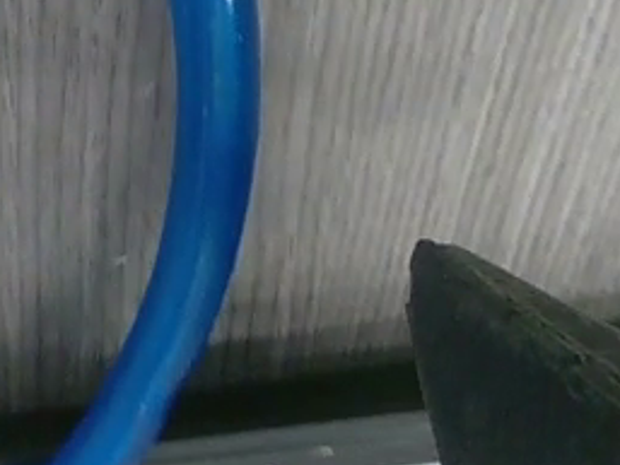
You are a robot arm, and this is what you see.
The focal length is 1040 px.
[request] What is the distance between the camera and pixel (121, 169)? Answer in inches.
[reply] 6.9in.
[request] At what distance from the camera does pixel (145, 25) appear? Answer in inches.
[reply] 6.3in.
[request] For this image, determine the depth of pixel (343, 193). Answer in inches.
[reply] 7.2in.
